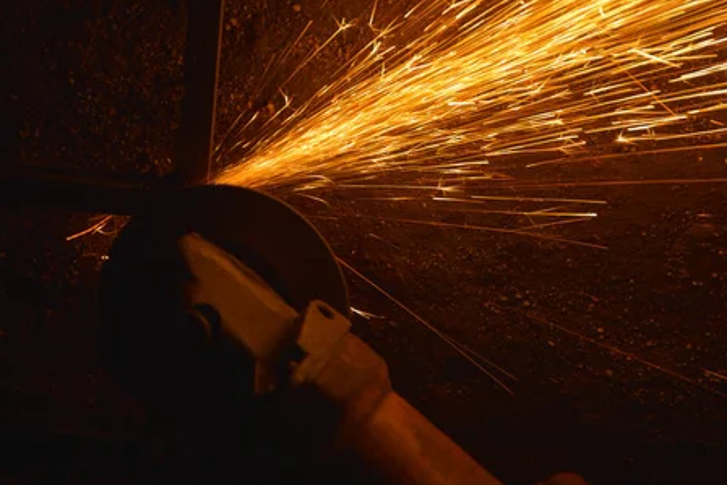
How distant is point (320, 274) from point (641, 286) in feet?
4.43

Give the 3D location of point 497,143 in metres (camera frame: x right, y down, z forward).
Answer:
(0.46, -0.34, 2.71)

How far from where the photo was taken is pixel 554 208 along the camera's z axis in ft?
8.98

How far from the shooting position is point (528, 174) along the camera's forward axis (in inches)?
107

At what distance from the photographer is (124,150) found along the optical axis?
2665 millimetres

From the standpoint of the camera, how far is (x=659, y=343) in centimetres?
276

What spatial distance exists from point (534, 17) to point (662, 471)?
1671 mm

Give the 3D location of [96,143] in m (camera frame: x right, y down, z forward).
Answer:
(-0.89, -0.33, 2.67)

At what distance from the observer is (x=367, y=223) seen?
272 cm

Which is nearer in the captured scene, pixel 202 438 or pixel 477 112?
pixel 202 438

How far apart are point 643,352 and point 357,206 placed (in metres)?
1.14

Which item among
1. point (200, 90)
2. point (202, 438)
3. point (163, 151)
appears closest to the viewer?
point (202, 438)

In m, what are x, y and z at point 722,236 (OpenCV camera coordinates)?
(1.27, -0.02, 2.73)

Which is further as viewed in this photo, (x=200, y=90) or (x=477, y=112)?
(x=477, y=112)

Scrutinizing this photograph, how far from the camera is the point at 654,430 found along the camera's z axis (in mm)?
2792

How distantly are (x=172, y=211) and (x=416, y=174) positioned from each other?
1.05 m

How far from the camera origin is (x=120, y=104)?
266 cm

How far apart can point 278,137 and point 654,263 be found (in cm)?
139

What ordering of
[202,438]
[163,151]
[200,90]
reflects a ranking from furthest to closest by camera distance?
[163,151]
[200,90]
[202,438]

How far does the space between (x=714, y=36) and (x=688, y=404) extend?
4.25ft

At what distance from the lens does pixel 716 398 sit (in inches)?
109

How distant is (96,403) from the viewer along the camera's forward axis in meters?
2.72

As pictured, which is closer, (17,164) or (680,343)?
(17,164)
